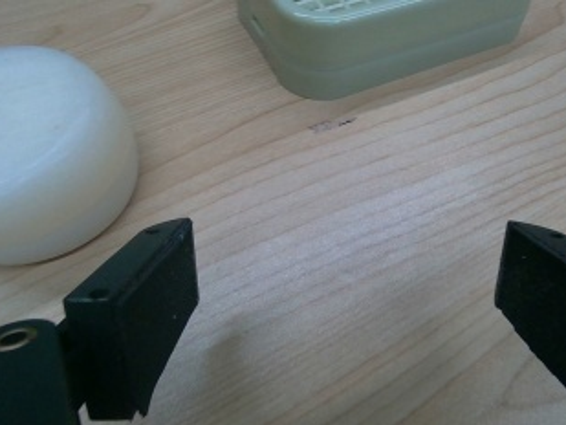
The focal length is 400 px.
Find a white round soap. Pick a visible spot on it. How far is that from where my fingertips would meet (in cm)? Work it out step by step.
Where the fingertips would meet: pixel (341, 246), depth ≈ 11.4 cm
White round soap: pixel (28, 152), depth ≈ 10.3 cm
Forward = object depth - fingertip depth = 10.3 - 11.4 = -1.1 cm
Right of the fingertips ≈ -8.3 cm
Down from the fingertips ≈ -2.5 cm
Total distance = sqrt(forward^2 + right^2 + down^2) = sqrt((-1.1)^2 + (-8.3)^2 + (-2.5)^2) = 8.7 cm
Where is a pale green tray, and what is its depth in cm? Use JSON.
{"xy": [341, 46], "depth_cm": 14.7}
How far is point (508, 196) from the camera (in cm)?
14.0
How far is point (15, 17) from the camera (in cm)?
19.1
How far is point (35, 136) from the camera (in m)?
0.105
